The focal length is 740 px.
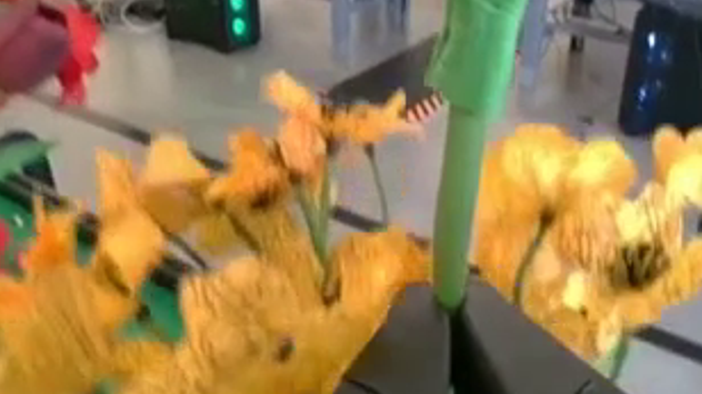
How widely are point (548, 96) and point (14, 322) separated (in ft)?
10.248

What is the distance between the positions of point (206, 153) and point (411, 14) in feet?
5.974

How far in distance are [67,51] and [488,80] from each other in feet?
0.843

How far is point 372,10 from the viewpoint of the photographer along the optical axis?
4117 millimetres

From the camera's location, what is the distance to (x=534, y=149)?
157 mm

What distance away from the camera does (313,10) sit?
4.186 m

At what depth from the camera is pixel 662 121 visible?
2.759 m

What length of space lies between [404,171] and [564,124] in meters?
0.727

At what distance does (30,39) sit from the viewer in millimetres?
301

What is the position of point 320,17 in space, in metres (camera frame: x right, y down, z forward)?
(-0.167, -0.997, 4.115)

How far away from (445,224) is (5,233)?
0.542m

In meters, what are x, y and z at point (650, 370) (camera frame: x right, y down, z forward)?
(0.740, 0.427, 1.805)

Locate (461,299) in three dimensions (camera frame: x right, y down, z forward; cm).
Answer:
(1.5, 1.4, 10.0)

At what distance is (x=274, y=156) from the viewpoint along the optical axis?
161 mm

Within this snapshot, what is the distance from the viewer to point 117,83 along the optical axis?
10.758ft

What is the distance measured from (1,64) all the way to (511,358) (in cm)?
28.5

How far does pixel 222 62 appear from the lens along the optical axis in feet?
11.443

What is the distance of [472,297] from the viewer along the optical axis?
99mm
